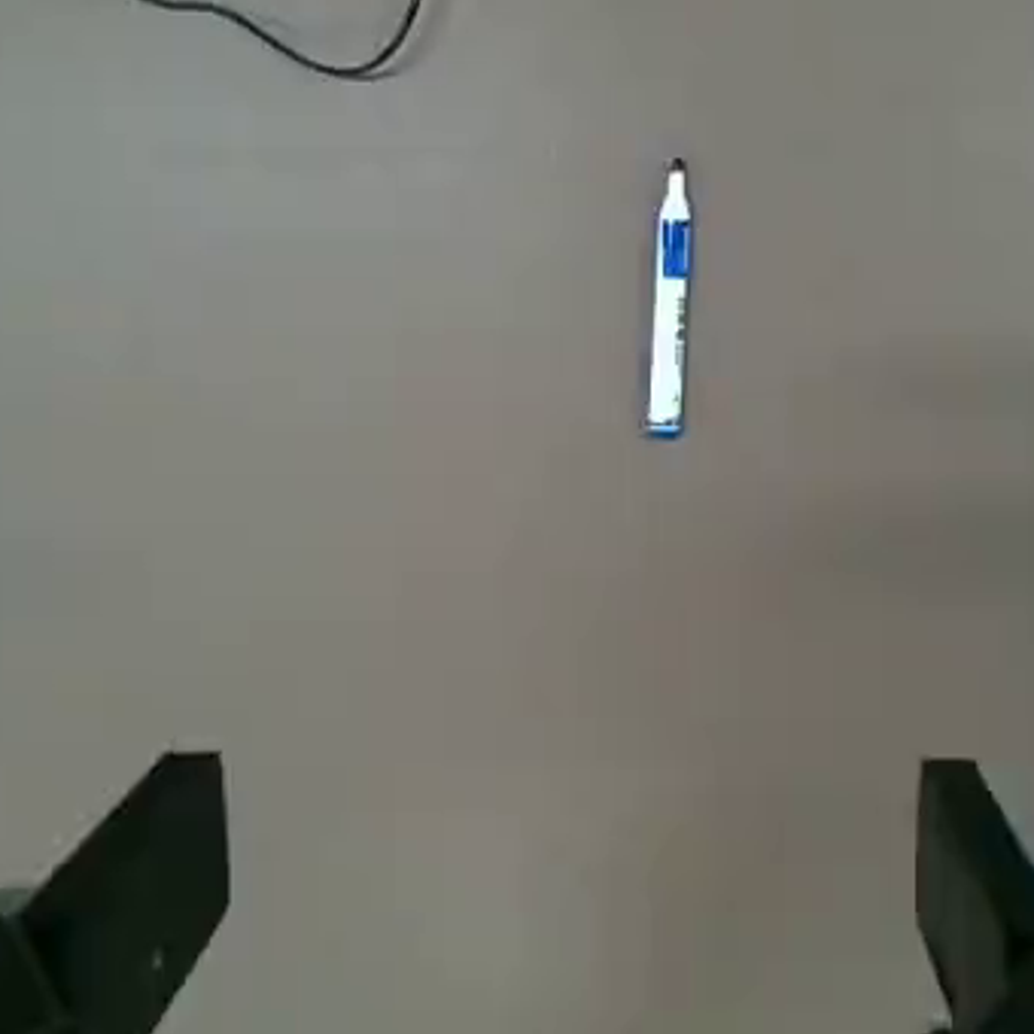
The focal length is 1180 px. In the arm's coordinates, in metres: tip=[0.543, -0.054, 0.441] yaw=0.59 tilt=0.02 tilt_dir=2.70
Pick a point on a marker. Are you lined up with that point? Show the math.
Marker: pixel (664, 305)
Going straight down, the gripper lands at: (649, 401)
Offset right in the picture ~ 0.008 m
Offset up in the picture ~ 0.048 m
Picture right, in the arm's axes = (cos(yaw), sin(yaw)) = (cos(0.59), sin(0.59)) = (0.831, 0.556)
Picture up, in the arm's axes = (-sin(yaw), cos(yaw)) = (-0.556, 0.831)
Move = offset right * picture right + offset up * picture up = 0.008 * (0.831, 0.556) + 0.048 * (-0.556, 0.831) = (-0.020, 0.044) m
Goal = tip + move = (0.543, -0.054) + (-0.020, 0.044) = (0.523, -0.010) m
Distance to move = sqrt((-0.020)**2 + 0.044**2) = 0.048 m
Lined up (within 0.02 m)? 0.048 >= 0.02, so no
